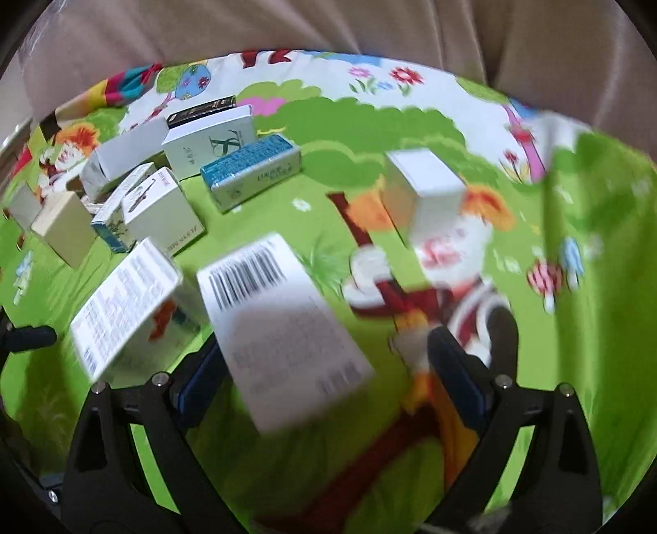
Could you estimate how far the point at (x=366, y=239) is from the camera? Use millimetres. Leave out the unit.

148

Please report the distance between the lens and the point at (x=449, y=238). Use millimetres. Leave out the unit.

145

How far is the point at (x=180, y=380) from me, looking through this camera? Use millimetres. Leave out the unit.

66

From this vantage point, how far off is the point at (x=219, y=333)? Use millimetres. Leave out the unit.

76

Which of these is closer to the viewer: the point at (x=231, y=178) or the point at (x=147, y=87)?

point at (x=231, y=178)

Tell me the distance from the viewpoint to the point at (x=194, y=369). Use millimetres. Leave out the unit.

73

